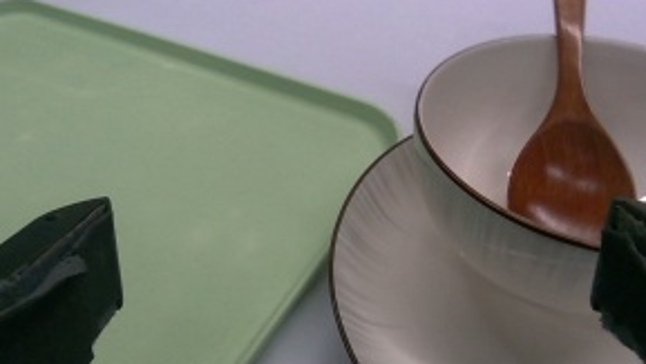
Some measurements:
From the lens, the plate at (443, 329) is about 18.2 cm away.
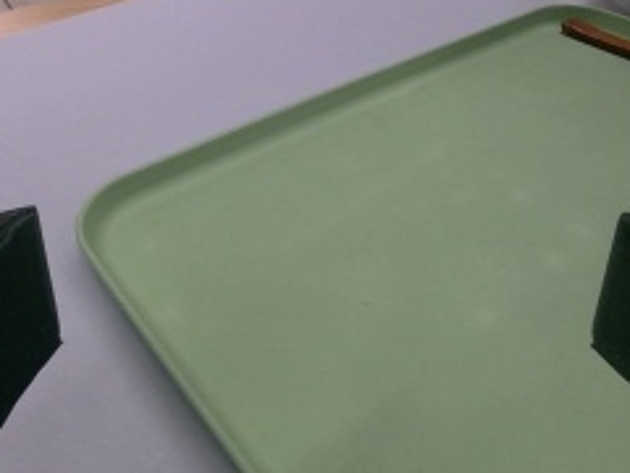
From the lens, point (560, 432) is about 17.9 cm away.
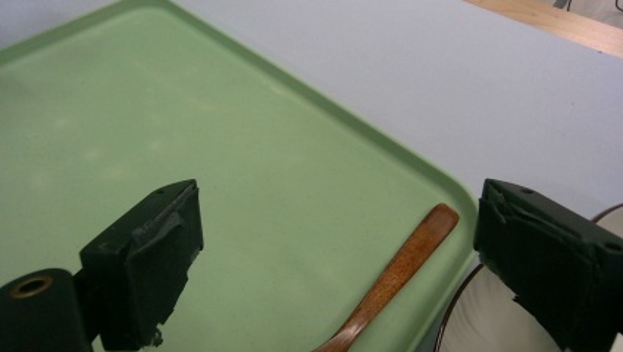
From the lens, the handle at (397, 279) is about 16.9 cm away.
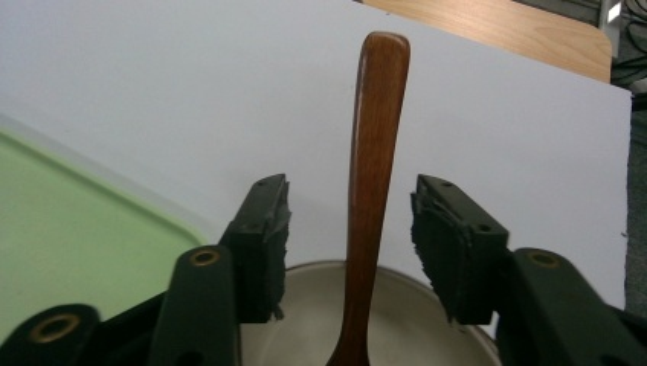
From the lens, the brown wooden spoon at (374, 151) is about 8.8 cm away.
